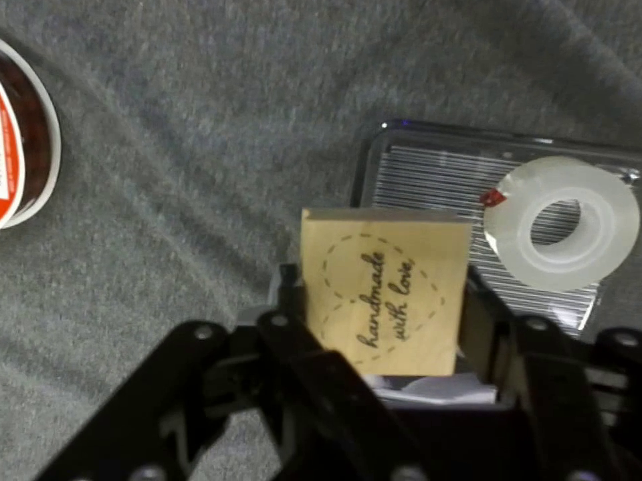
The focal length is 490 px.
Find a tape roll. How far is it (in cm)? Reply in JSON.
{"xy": [606, 216], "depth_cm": 20.9}
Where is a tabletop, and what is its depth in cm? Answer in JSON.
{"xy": [145, 287], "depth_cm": 25.6}
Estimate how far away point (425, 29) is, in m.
0.198
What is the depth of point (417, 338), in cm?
16.1
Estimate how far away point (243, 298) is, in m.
0.250
